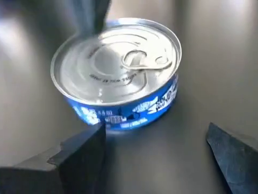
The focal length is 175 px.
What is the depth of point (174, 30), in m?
0.171
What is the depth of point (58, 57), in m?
0.111
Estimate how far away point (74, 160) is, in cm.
6.6
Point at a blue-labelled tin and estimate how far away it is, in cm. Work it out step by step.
Pixel: (114, 75)
Opposite edges: (50, 74), (177, 74)
Size in the image = 177 - 50 = 127 px
Physical size ≈ 7.4 cm
Depth = focal length × physical size / size in the image = 175 × 7.4 / 127 = 10.2 cm
